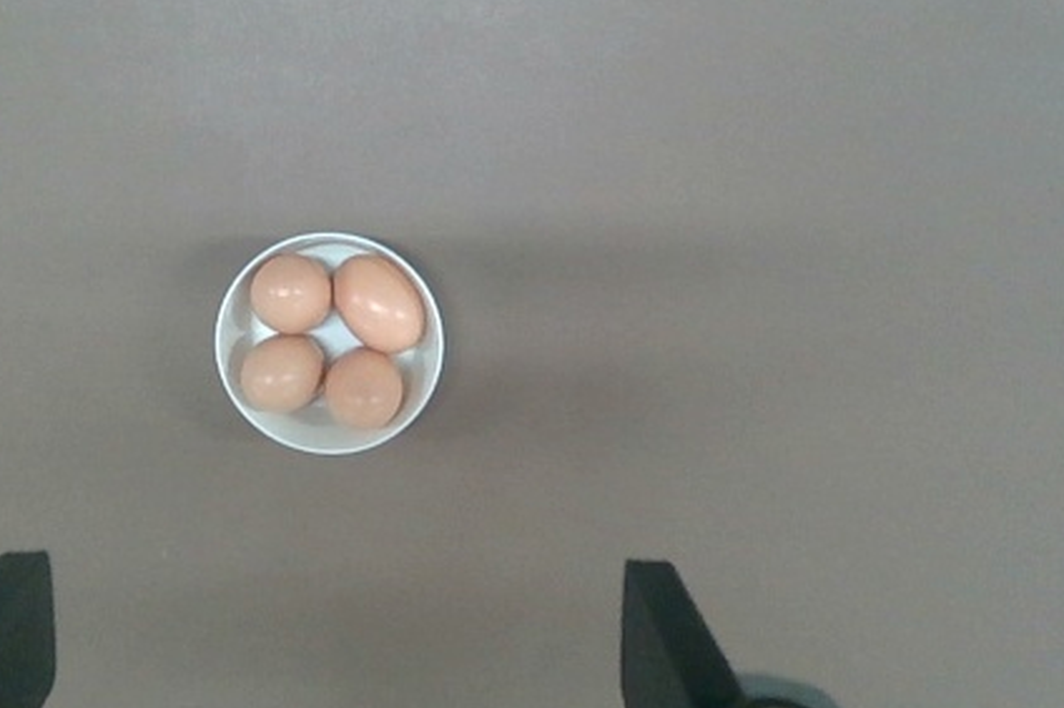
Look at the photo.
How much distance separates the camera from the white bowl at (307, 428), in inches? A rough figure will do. ~21 in
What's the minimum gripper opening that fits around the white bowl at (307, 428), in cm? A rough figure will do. ~12 cm
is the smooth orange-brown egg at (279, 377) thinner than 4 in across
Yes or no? Yes
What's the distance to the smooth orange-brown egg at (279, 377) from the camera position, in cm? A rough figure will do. ~50 cm
